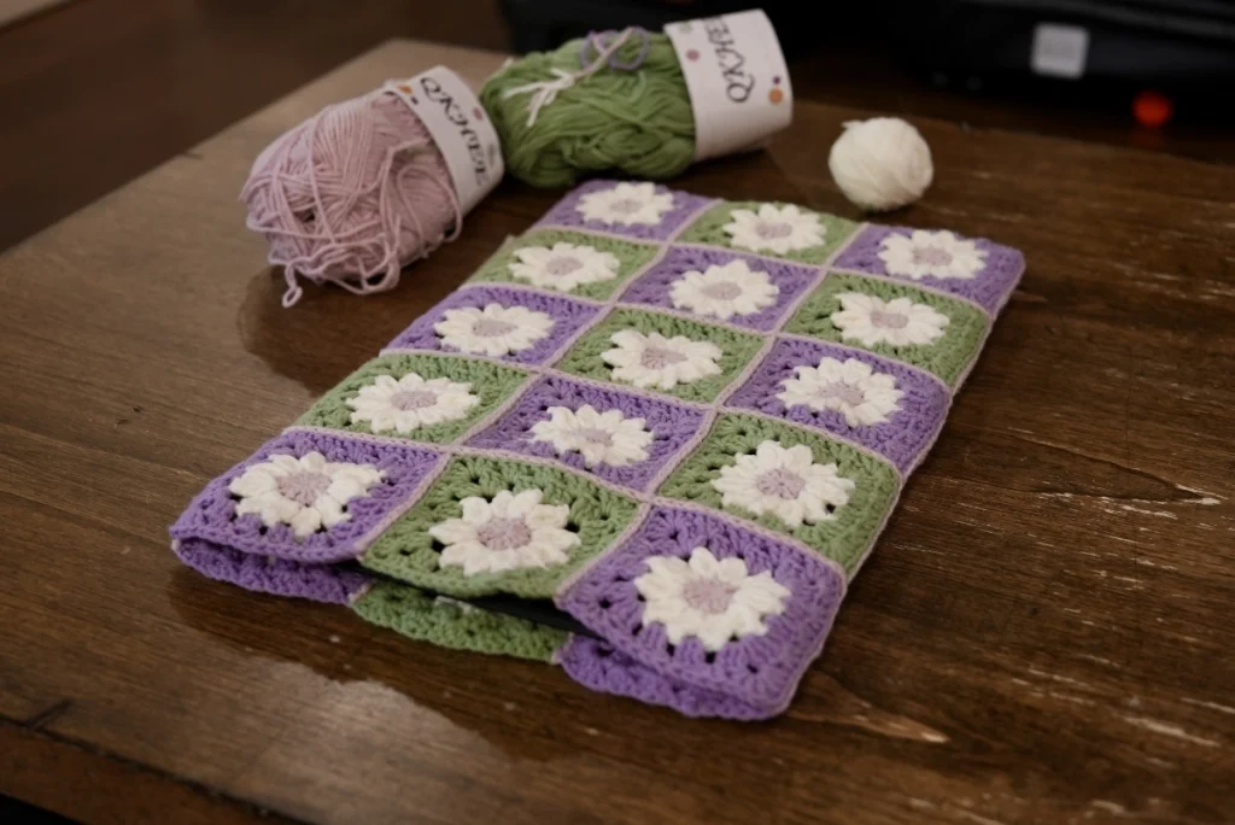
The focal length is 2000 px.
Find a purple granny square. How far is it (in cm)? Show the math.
Position in the image: (715, 601)
Edges: (579, 578), (826, 630)
Size in pixels = √((826 − 579)² + (630 − 578)²) = 252 px
Actual size ≈ 8.5 cm
Depth = focal length × actual size ÷ size in pixels = 2000 × 8.5 ÷ 252 = 67.5 cm
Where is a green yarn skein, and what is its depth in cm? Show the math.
Position in the image: (595, 116)
Edges: (493, 121), (690, 111)
Size in pixels = √((690 − 493)² + (121 − 111)²) = 197 px
Actual size ≈ 9.3 cm
Depth = focal length × actual size ÷ size in pixels = 2000 × 9.3 ÷ 197 = 94.4 cm
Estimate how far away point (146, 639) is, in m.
0.695
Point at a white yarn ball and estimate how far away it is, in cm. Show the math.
Position in the image: (881, 163)
Edges: (831, 152), (934, 175)
Size in pixels = √((934 − 831)² + (175 − 152)²) = 106 px
Actual size ≈ 4.8 cm
Depth = focal length × actual size ÷ size in pixels = 2000 × 4.8 ÷ 106 = 90.6 cm
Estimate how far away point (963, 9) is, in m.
1.146
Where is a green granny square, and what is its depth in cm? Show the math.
Position in the image: (495, 513)
Edges: (361, 557), (634, 508)
Size in pixels = √((634 − 361)² + (557 − 508)²) = 277 px
Actual size ≈ 9.8 cm
Depth = focal length × actual size ÷ size in pixels = 2000 × 9.8 ÷ 277 = 70.8 cm
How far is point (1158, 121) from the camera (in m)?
1.109
